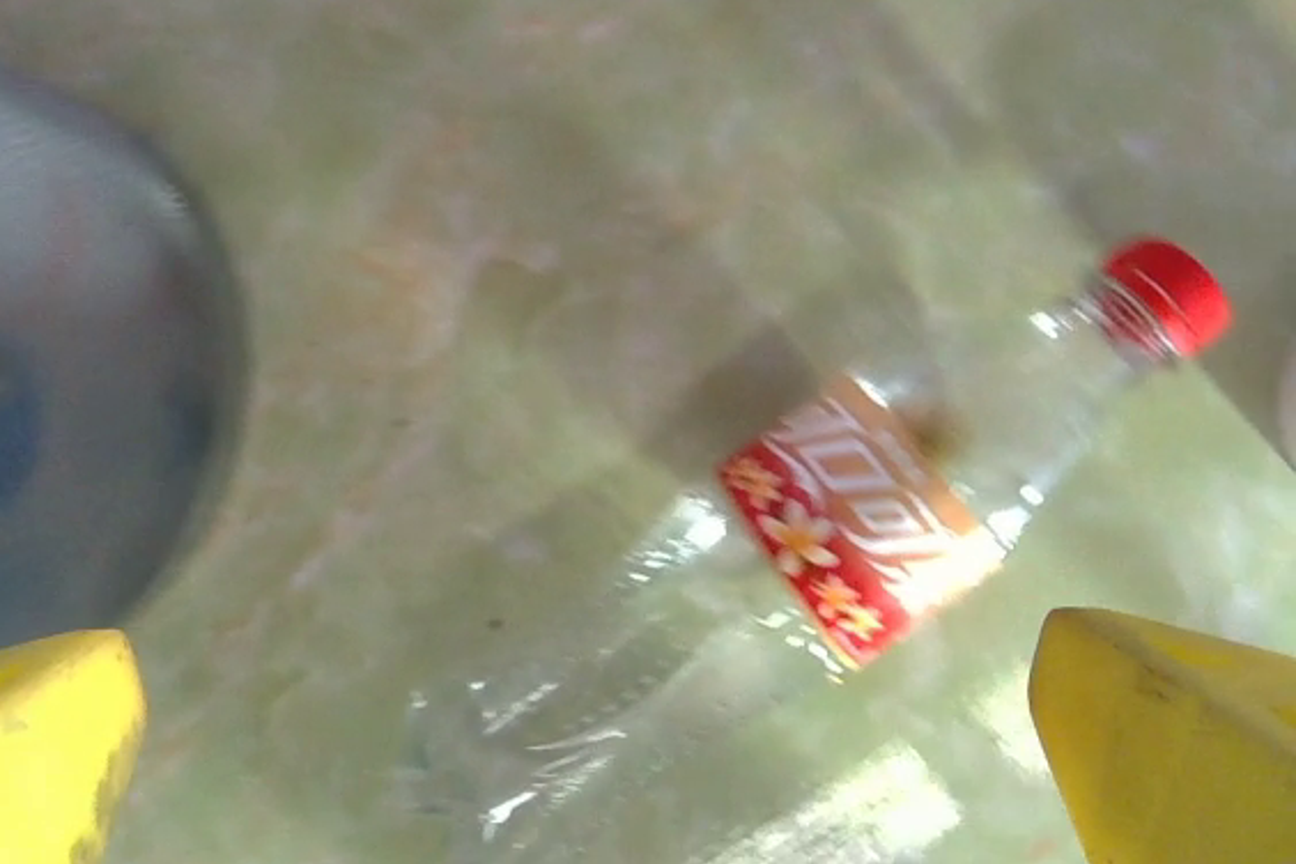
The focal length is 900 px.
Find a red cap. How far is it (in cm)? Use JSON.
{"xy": [1166, 295], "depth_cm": 21.5}
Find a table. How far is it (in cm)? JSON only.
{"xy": [513, 42], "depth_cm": 30.0}
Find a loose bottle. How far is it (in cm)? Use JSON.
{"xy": [839, 531], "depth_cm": 20.9}
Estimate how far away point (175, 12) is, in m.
0.325
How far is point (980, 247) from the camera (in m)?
0.267
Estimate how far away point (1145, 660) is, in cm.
7.6
